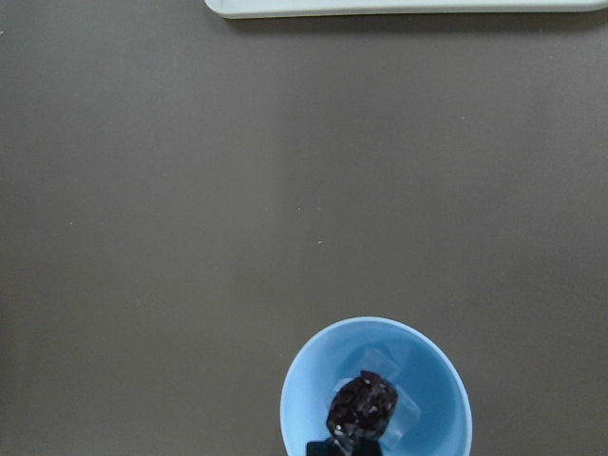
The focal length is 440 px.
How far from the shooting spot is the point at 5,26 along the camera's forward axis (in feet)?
1.500

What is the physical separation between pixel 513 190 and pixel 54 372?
349 millimetres

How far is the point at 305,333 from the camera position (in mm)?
276

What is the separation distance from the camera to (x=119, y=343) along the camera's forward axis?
0.322 m

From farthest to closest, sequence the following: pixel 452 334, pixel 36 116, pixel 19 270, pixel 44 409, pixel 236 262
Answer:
pixel 36 116
pixel 19 270
pixel 44 409
pixel 236 262
pixel 452 334

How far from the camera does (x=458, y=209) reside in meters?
0.261

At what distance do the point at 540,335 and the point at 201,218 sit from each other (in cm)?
22.8

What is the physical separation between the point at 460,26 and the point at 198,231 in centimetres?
22.6

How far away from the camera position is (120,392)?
1.026 feet

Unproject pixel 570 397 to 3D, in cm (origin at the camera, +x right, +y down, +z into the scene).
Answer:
(13.4, 8.7, 22.2)

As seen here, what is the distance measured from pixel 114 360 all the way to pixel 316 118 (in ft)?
0.747

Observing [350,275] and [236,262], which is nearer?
[350,275]

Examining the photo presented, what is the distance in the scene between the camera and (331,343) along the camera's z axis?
0.198 m

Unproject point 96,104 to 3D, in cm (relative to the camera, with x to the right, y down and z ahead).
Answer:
(-18.3, -10.7, 38.4)

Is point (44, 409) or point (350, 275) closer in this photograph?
point (350, 275)

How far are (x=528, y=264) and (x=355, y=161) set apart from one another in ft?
0.395

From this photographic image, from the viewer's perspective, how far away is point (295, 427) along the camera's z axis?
0.193 m

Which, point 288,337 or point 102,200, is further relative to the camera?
point 102,200

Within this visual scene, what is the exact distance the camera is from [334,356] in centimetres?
20.8

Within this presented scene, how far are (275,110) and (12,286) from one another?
268mm

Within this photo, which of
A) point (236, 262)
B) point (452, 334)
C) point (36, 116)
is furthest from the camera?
point (36, 116)

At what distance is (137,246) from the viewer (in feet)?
1.100

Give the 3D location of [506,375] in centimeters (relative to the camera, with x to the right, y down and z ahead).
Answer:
(10.7, 7.9, 23.4)
